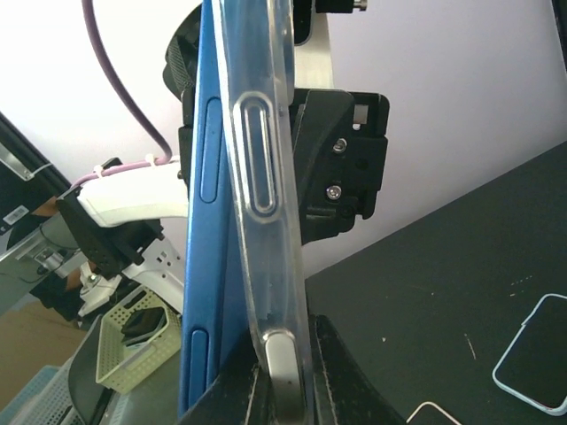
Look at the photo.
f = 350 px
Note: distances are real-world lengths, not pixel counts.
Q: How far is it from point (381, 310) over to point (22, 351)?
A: 3225 millimeters.
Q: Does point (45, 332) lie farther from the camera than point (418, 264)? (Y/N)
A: Y.
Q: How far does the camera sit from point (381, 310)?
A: 617 millimeters.
